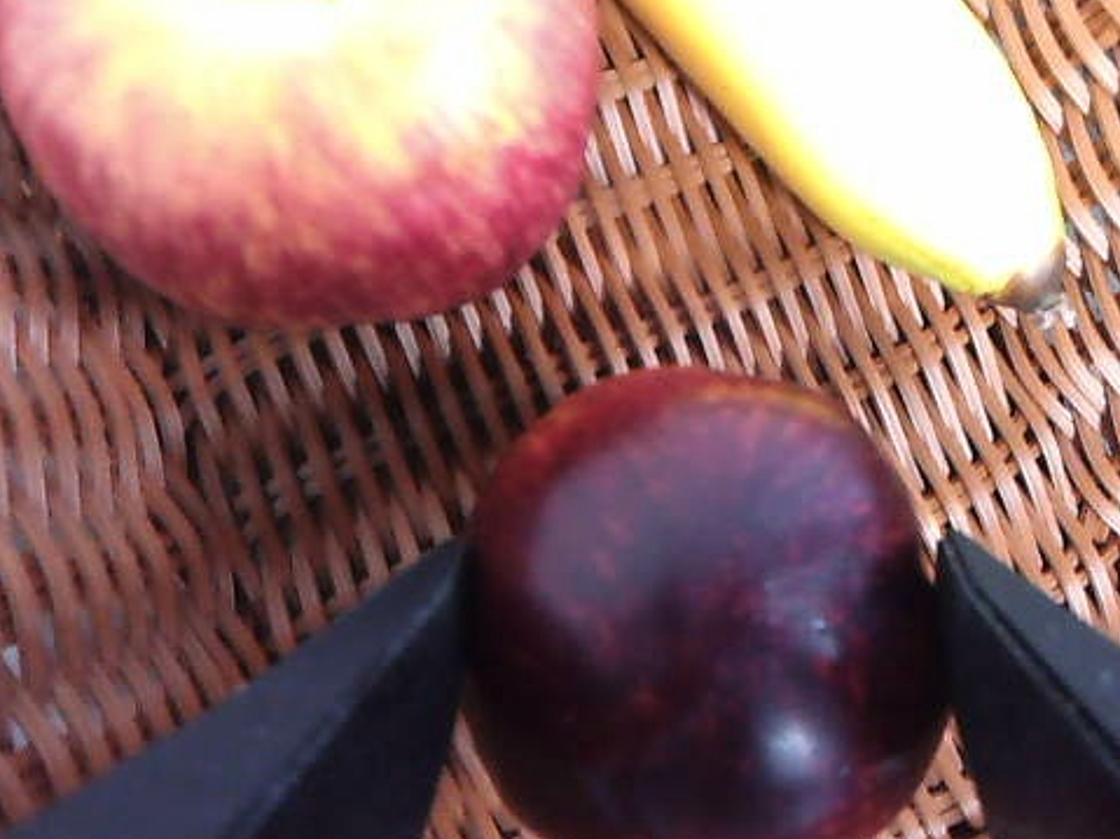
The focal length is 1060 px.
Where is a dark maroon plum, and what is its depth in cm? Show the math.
Location: (707, 643)
Edges: (471, 620), (934, 620)
Apparent span = 934 - 471 = 463 px
Real span ≈ 4.8 cm
Depth = focal length · real span / apparent span = 1060 · 4.8 / 463 = 11.0 cm
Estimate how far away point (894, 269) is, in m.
0.18
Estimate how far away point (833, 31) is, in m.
0.15
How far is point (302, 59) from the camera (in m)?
0.11
